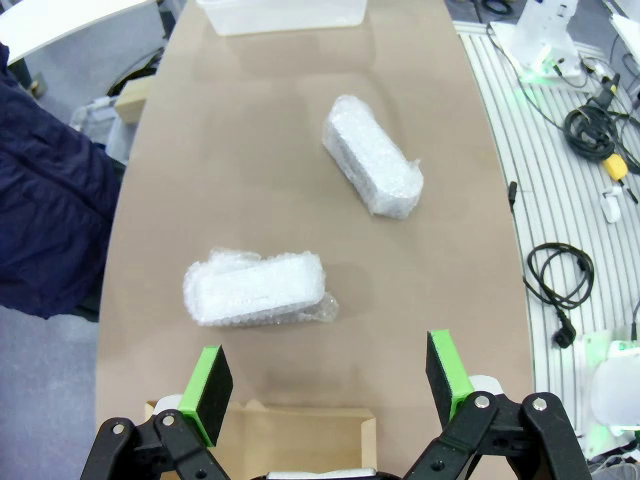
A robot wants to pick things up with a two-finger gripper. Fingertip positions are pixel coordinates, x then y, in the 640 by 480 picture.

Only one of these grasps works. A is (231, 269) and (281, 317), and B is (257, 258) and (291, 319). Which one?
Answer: B

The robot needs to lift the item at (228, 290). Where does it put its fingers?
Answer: [[254, 329], [257, 258]]

